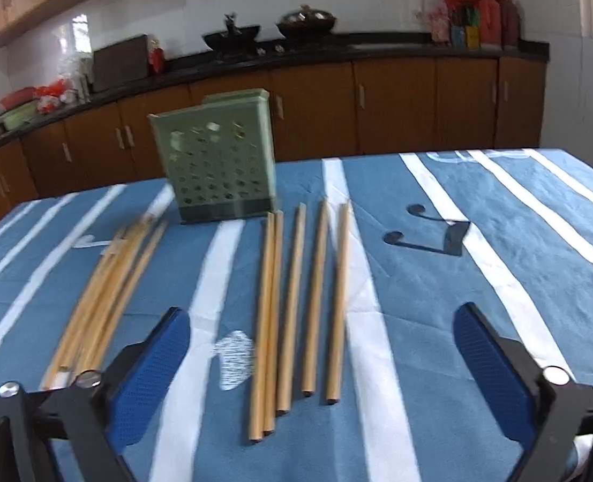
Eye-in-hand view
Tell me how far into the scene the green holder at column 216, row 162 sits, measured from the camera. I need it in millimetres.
364 millimetres.
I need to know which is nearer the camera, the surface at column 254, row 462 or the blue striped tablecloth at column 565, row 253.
The surface at column 254, row 462.
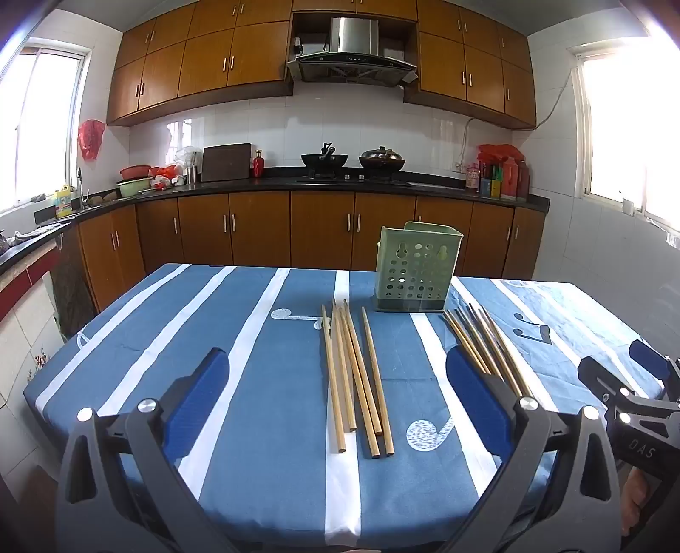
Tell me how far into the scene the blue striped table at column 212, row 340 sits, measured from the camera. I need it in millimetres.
333 millimetres.
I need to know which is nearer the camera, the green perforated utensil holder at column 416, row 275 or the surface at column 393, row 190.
The green perforated utensil holder at column 416, row 275.
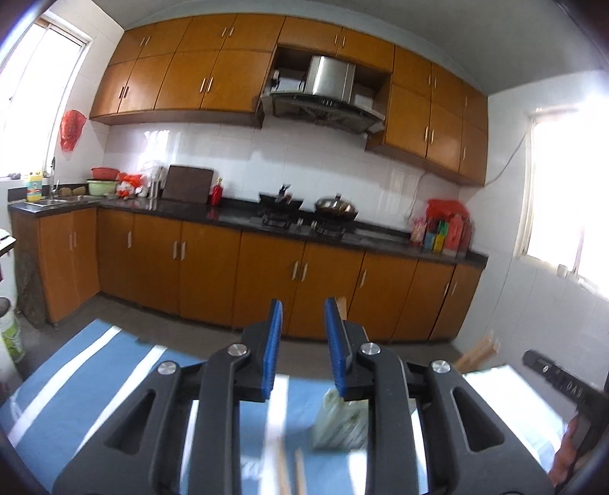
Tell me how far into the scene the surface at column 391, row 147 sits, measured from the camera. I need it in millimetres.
1543 millimetres.
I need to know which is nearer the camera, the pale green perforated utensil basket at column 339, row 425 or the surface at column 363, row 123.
The pale green perforated utensil basket at column 339, row 425.
